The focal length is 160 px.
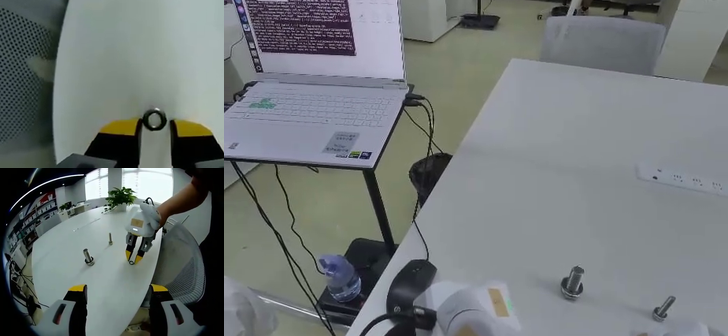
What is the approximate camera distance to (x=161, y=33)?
0.134 m

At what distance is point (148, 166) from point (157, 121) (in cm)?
4.3

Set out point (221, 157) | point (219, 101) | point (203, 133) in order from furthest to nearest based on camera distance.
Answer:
point (219, 101), point (203, 133), point (221, 157)

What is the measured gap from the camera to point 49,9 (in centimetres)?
15.6

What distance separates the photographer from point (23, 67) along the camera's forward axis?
6.05 inches

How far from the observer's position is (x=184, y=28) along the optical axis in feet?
0.423

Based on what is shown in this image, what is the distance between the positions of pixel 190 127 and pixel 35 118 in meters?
0.147

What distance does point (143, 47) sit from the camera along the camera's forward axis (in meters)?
0.136

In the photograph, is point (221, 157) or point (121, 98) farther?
point (121, 98)

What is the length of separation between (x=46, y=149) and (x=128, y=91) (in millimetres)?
114

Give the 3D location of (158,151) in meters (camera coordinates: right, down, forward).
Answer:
(0.036, 0.059, 0.127)

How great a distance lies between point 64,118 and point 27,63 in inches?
2.68

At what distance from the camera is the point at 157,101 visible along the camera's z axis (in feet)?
0.428

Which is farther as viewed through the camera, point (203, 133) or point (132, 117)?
point (132, 117)

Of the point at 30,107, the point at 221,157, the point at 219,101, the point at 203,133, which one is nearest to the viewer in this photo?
the point at 221,157

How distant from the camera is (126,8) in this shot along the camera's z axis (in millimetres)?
143

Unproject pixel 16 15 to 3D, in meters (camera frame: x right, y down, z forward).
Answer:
(-0.101, -0.060, 0.133)

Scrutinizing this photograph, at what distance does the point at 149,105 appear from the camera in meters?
0.132

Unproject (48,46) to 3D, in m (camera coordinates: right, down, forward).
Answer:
(-0.072, -0.038, 0.167)

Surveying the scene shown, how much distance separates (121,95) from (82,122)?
0.044 m

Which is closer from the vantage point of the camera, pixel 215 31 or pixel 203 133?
pixel 203 133

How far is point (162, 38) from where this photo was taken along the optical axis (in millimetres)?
133

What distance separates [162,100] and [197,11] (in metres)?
0.091
